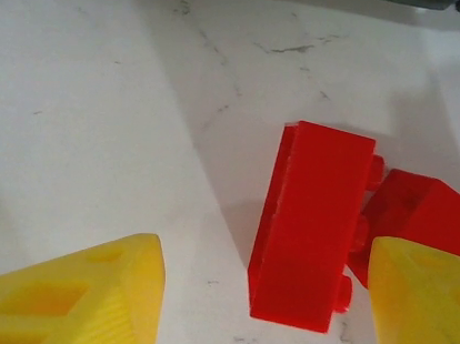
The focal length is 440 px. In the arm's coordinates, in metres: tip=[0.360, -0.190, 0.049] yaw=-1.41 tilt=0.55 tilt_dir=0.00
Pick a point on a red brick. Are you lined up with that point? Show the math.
Red brick: at (311, 226)
Spot straight below the gripper: (264, 250)
Offset right in the picture: about 0.011 m
Offset up in the picture: about 0.005 m
Picture right, in the arm's axes = (cos(yaw), sin(yaw)) = (cos(-1.41), sin(-1.41)) = (0.160, -0.987)
Picture up, in the arm's axes = (-sin(yaw), cos(yaw)) = (0.987, 0.160)
Move = offset right * picture right + offset up * picture up = 0.011 * (0.160, -0.987) + 0.005 * (0.987, 0.160) = (0.007, -0.010) m
Goal = tip + move = (0.360, -0.190) + (0.007, -0.010) = (0.367, -0.200) m
Distance to move = sqrt(0.007^2 + (-0.010)^2) = 0.012 m
Lined up (within 0.02 m)? 0.012 < 0.02, so yes
